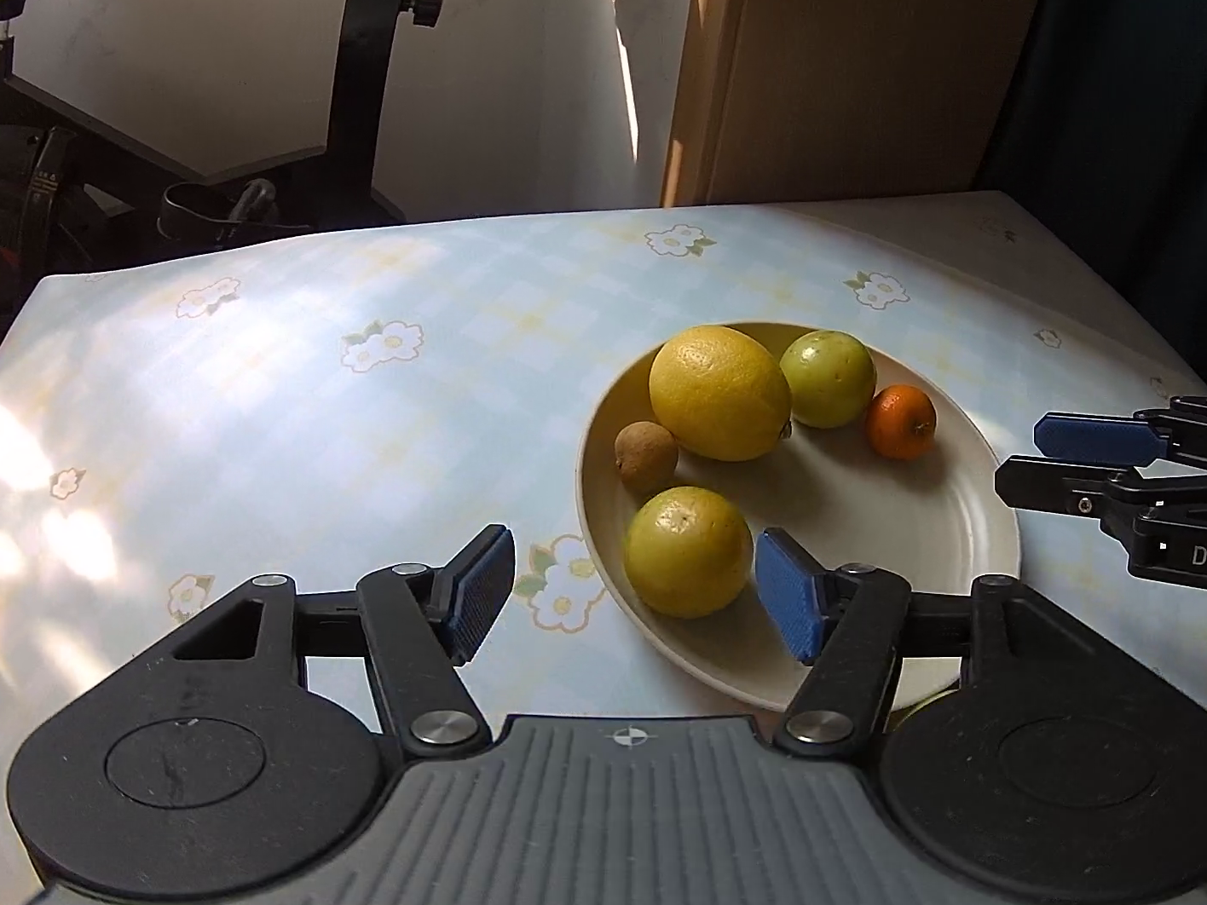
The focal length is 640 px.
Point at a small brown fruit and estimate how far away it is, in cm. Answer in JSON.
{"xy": [645, 456], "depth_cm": 25.6}
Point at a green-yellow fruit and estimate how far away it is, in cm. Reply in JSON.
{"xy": [826, 378], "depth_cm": 28.0}
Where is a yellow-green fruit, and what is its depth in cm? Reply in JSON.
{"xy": [689, 552], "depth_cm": 20.6}
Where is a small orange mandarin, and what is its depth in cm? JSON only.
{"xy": [899, 422], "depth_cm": 27.5}
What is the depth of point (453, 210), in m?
1.057
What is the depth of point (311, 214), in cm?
68.8
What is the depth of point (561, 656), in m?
0.218
